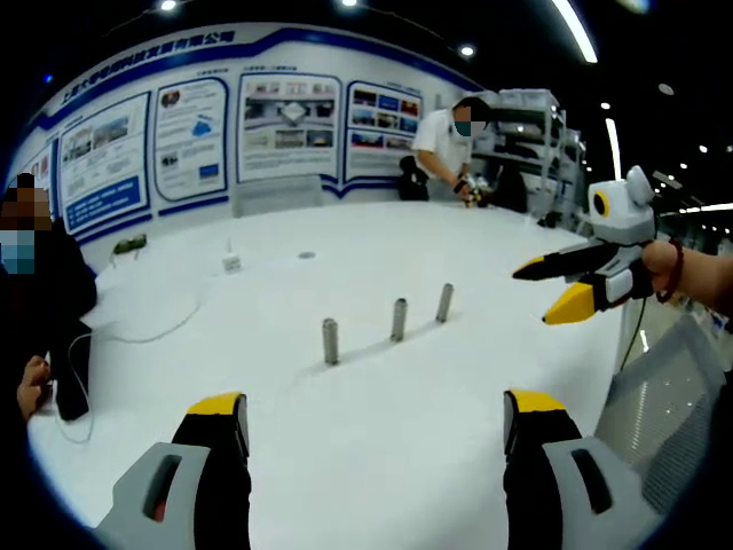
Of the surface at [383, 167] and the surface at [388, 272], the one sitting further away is the surface at [383, 167].
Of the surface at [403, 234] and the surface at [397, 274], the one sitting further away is the surface at [403, 234].
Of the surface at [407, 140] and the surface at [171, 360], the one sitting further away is the surface at [407, 140].
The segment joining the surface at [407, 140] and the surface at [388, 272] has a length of 253.6 centimeters.
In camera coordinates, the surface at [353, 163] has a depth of 224.9 centimeters.
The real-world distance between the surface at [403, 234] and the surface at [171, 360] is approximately 66.6 centimeters.
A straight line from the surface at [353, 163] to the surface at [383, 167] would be 36.4 centimeters long.
